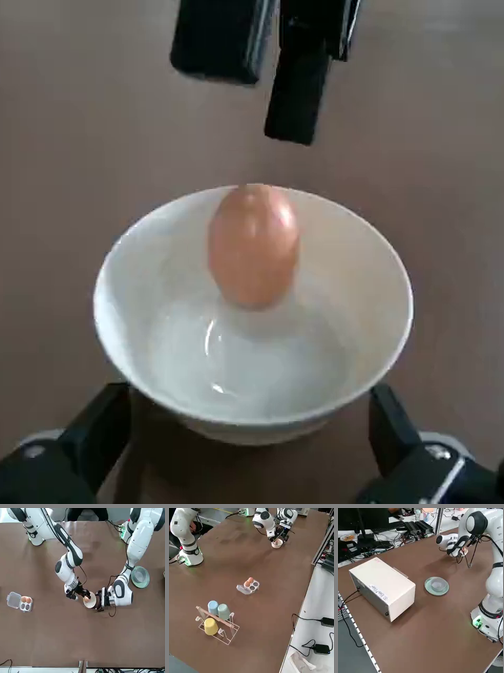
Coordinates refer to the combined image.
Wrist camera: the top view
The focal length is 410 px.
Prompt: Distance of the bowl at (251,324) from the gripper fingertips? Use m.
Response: 0.041

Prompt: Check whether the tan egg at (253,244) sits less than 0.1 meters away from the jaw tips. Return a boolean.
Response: true

